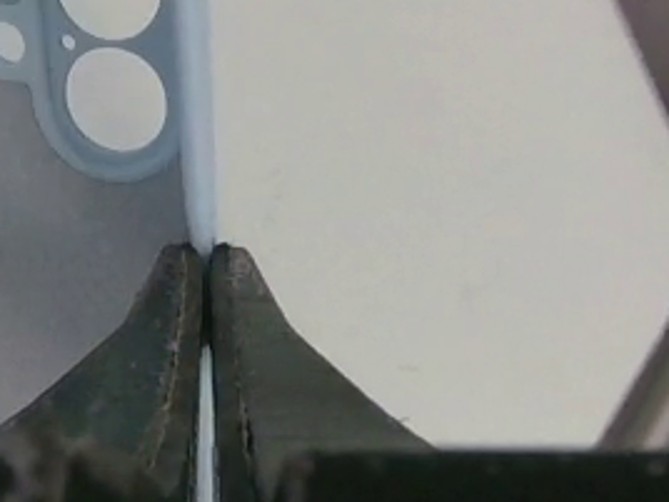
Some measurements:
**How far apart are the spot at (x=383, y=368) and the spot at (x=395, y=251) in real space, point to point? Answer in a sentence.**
Taking depth into account, the spot at (x=383, y=368) and the spot at (x=395, y=251) are 1.4 inches apart.

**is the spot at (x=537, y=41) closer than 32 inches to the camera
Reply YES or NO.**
YES

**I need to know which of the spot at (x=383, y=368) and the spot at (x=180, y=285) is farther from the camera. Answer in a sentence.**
Between the spot at (x=383, y=368) and the spot at (x=180, y=285), the one lying at greater depth is the spot at (x=383, y=368).

